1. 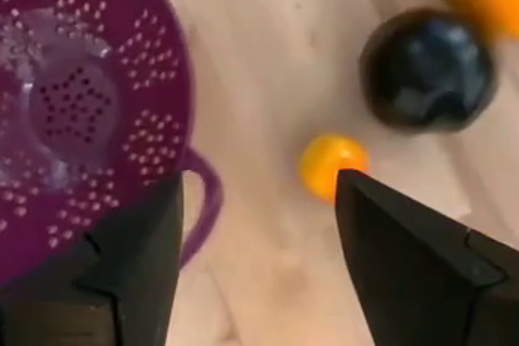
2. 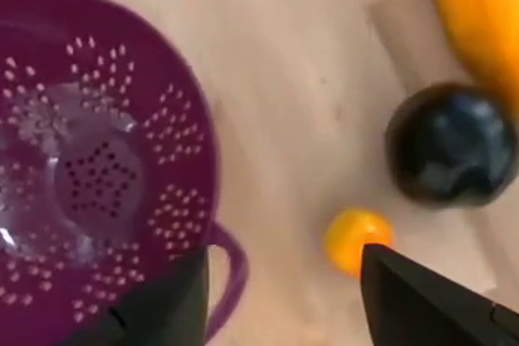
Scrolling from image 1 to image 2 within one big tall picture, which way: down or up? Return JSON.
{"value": "up"}
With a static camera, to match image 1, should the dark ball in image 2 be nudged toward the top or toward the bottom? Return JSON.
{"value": "toward the top"}
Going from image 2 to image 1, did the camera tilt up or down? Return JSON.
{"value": "down"}
